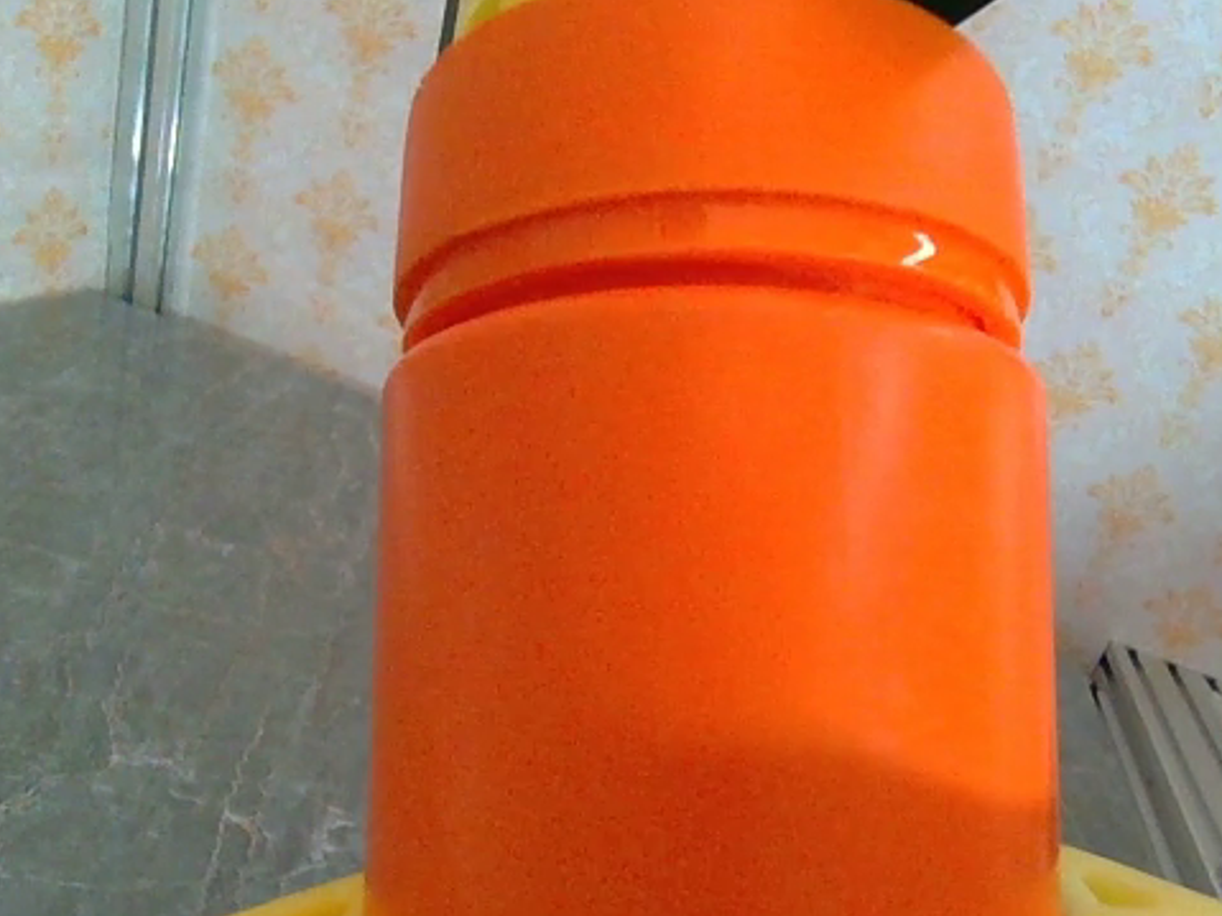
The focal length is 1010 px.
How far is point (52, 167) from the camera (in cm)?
61.1
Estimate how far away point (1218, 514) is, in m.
0.658
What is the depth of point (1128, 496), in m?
0.663
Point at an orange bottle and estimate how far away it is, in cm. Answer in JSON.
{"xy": [710, 843], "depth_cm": 5.6}
